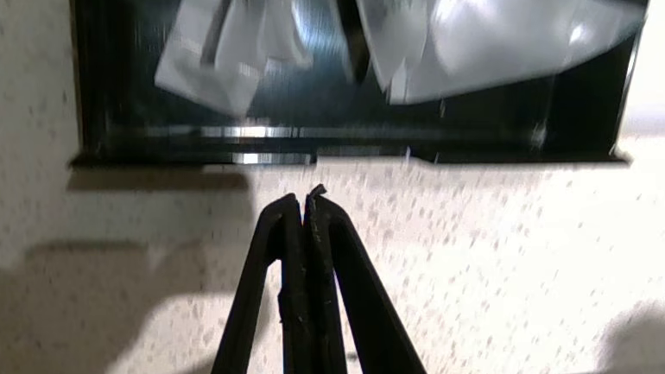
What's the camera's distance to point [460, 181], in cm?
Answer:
around 27.6 centimetres
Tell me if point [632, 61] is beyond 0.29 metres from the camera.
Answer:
no
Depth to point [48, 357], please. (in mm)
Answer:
around 232 millimetres
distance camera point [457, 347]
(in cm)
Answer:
around 29.3 centimetres
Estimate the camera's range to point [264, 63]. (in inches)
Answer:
around 9.1 inches
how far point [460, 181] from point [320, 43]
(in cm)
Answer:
around 9.4 centimetres
